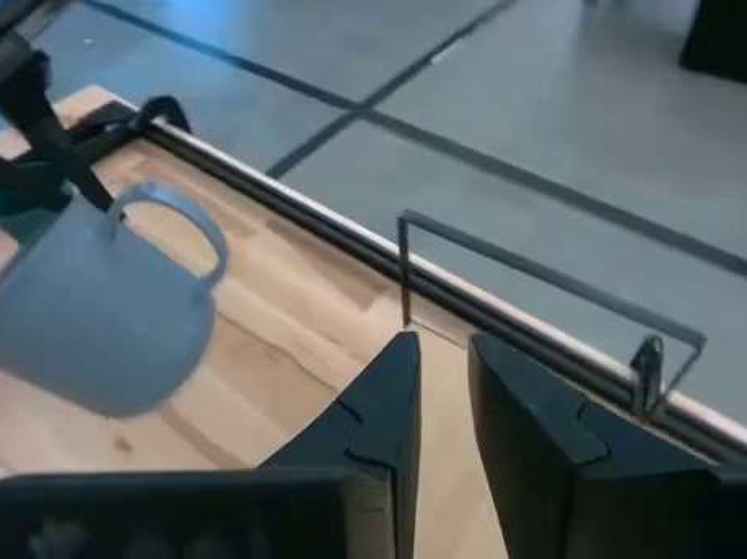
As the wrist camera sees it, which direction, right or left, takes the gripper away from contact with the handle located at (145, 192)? right
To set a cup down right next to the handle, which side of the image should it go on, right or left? left
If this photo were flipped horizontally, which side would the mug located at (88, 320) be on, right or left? right
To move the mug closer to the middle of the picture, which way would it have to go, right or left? right
